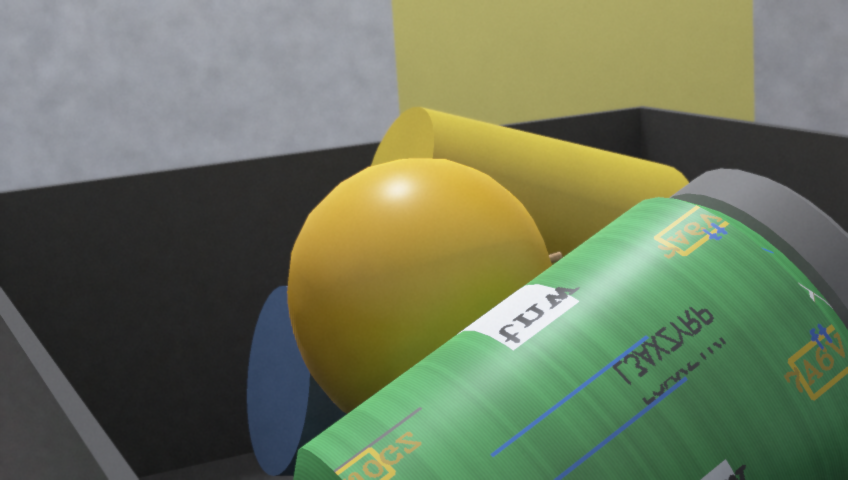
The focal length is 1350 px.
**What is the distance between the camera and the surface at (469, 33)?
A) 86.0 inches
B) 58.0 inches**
B)

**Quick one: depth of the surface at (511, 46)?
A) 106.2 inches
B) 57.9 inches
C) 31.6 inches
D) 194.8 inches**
B)

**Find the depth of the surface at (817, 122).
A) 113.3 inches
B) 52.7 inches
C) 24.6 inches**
A)

